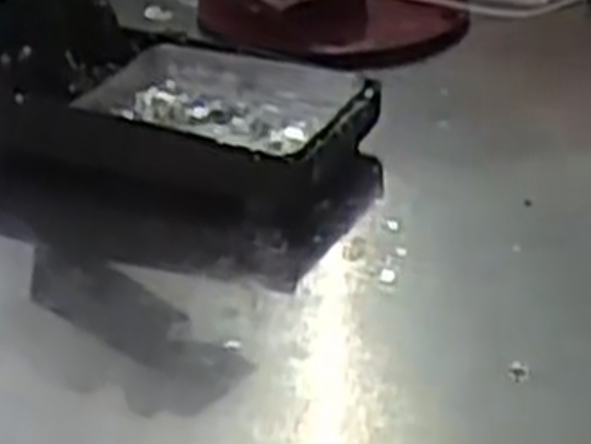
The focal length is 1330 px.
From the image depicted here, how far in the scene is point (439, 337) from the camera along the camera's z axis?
390 millimetres

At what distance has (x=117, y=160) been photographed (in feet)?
1.546

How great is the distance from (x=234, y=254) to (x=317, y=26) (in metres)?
0.174

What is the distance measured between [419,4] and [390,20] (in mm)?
23

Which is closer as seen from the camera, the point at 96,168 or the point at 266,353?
the point at 266,353

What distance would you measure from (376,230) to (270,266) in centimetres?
4.1

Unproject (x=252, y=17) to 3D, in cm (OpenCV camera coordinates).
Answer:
(-1.9, -9.1, 59.3)

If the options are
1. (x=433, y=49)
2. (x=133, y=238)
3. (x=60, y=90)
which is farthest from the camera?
(x=433, y=49)

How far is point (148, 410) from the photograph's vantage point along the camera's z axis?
38.1 cm

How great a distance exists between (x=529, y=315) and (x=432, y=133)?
0.158m

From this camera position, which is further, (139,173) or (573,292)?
(139,173)

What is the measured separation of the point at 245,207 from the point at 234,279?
38mm

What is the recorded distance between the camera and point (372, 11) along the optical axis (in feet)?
1.983

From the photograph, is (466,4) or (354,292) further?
(466,4)

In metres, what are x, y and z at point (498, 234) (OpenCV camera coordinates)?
(0.067, 0.004, 0.440)

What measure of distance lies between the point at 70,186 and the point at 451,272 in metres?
0.148

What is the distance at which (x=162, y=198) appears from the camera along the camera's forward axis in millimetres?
473

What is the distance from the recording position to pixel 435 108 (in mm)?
561

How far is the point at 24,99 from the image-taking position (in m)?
0.476

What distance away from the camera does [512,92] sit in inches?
26.38

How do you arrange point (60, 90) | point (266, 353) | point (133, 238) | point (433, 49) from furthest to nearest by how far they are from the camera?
point (433, 49)
point (60, 90)
point (133, 238)
point (266, 353)

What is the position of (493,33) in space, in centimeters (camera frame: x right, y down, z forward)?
(9.5, -9.1, 63.6)

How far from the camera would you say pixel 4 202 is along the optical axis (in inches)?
19.67
